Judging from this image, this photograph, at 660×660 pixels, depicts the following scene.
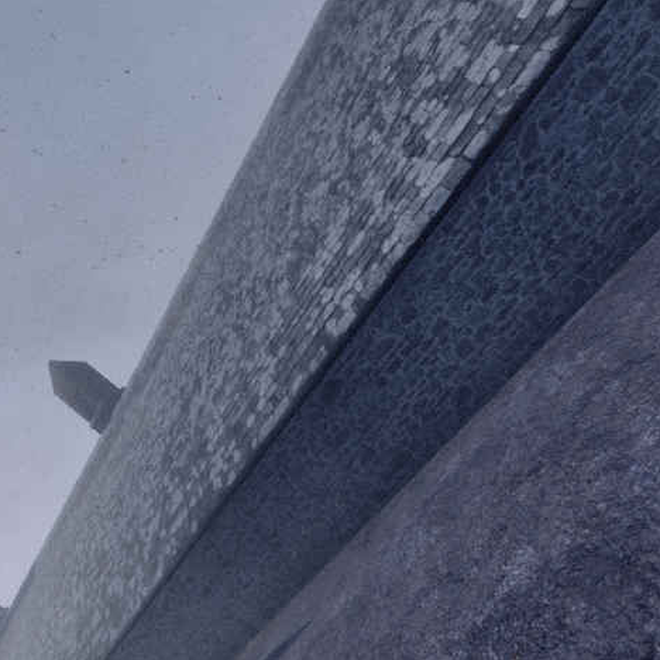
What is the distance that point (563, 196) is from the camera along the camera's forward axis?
7554mm

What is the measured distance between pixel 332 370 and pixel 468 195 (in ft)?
13.4

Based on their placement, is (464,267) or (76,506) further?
(76,506)

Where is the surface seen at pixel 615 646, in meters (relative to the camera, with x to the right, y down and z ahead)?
(1.98, 2.22, 3.33)

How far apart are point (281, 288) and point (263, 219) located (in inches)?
116

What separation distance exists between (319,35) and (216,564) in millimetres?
14928

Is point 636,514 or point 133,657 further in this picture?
point 133,657

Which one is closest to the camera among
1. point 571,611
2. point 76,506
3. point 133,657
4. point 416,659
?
point 571,611

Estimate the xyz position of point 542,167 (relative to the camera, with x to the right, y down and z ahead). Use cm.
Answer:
(331, -258, 751)

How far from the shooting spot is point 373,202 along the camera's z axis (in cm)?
920

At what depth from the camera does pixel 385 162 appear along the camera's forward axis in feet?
30.3

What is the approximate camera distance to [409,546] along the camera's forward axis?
7314 millimetres

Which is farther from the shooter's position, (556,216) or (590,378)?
(556,216)

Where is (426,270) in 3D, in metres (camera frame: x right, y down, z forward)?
(1.69, -1.08, 8.31)

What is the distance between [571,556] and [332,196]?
324 inches

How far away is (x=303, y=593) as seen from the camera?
1055cm

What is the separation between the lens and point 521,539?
504 cm

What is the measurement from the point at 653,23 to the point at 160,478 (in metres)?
15.0

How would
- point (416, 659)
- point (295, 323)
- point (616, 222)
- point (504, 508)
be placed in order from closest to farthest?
point (416, 659)
point (504, 508)
point (616, 222)
point (295, 323)

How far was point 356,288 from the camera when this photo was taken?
350 inches

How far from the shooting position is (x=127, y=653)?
13210 mm

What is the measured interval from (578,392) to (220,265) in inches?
442

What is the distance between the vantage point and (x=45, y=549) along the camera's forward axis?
73.8 feet
